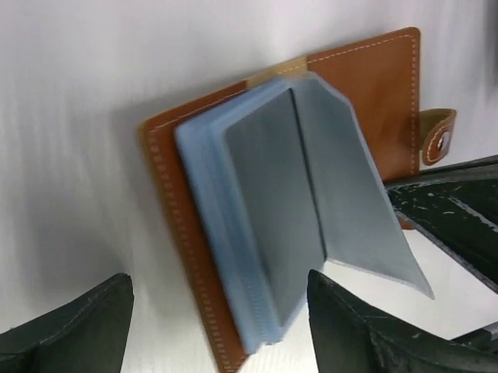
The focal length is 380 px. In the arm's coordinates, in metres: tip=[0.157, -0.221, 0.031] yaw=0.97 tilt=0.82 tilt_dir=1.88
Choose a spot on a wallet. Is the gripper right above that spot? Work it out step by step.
Wallet: pixel (373, 72)
Spot straight below the gripper: (218, 281)
Offset right in the image ≈ 0.089 m
Offset up in the image ≈ 0.084 m
Image right, in the arm's axes = (cos(yaw), sin(yaw)) = (cos(0.97), sin(0.97)) = (0.565, 0.825)
Image up, in the arm's axes = (-sin(yaw), cos(yaw)) = (-0.825, 0.565)
Move = offset right × image right + offset up × image up = 0.089 × (0.565, 0.825) + 0.084 × (-0.825, 0.565) = (-0.019, 0.121) m
Target = tip + move = (0.157, -0.221) + (-0.019, 0.121) = (0.138, -0.100) m
Distance to move = √((-0.019)² + 0.121²) = 0.122 m
Lined up (within 0.02 m)? 0.122 ≥ 0.02, so no
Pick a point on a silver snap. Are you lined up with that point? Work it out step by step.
Silver snap: pixel (445, 140)
Spot straight below the gripper: (218, 281)
Offset right in the image ≈ 0.128 m
Offset up in the image ≈ 0.052 m
Image right, in the arm's axes = (cos(yaw), sin(yaw)) = (cos(0.97), sin(0.97)) = (0.565, 0.825)
Image up, in the arm's axes = (-sin(yaw), cos(yaw)) = (-0.825, 0.565)
Move = offset right × image right + offset up × image up = 0.128 × (0.565, 0.825) + 0.052 × (-0.825, 0.565) = (0.029, 0.135) m
Target = tip + move = (0.157, -0.221) + (0.029, 0.135) = (0.186, -0.086) m
Distance to move = √(0.029² + 0.135²) = 0.138 m
Lined up (within 0.02 m)? 0.138 ≥ 0.02, so no
